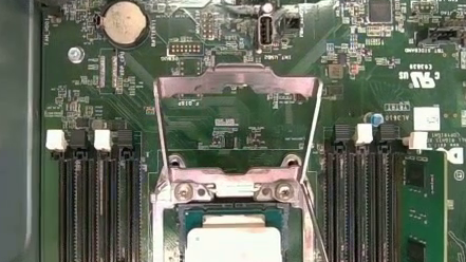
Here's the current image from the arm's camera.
Any idea how far the green circuit board located at x=394, y=83 is from the round coin battery located at x=122, y=22?
=> 5.2 inches
What's the z-distance of the green circuit board from the camera?
=> 8.0 inches
Report the depth value at the round coin battery.
=> 7.6 inches
Does the round coin battery fit in 0.5 inches of space side to side? (yes/no)
=> No
